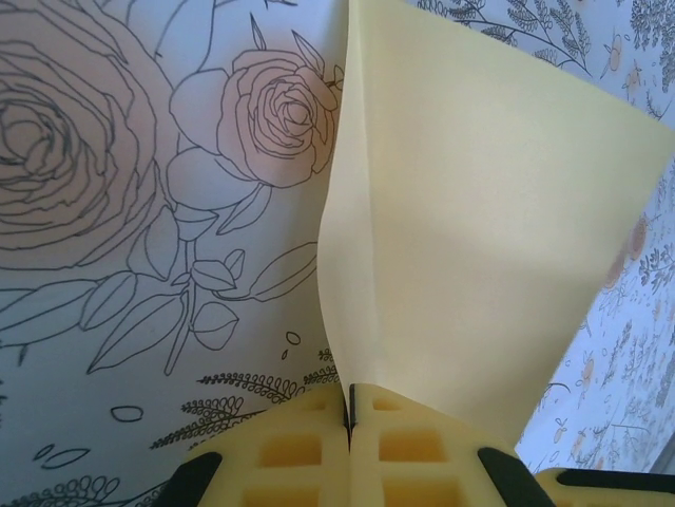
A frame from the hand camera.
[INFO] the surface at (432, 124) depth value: 4.1 in.
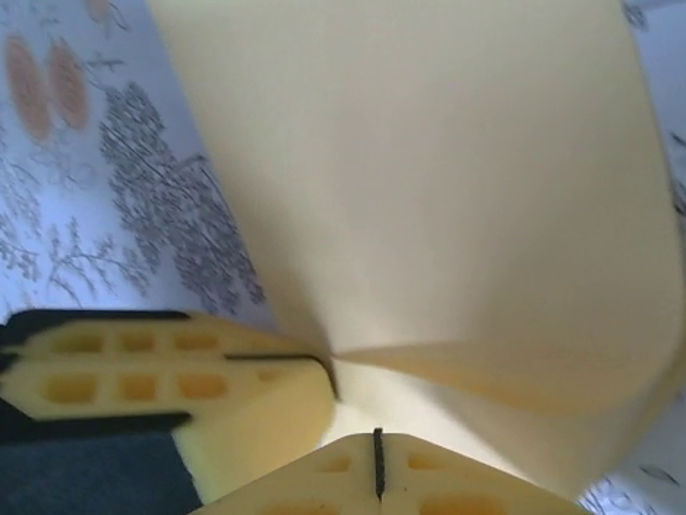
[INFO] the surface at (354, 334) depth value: 4.8 in.
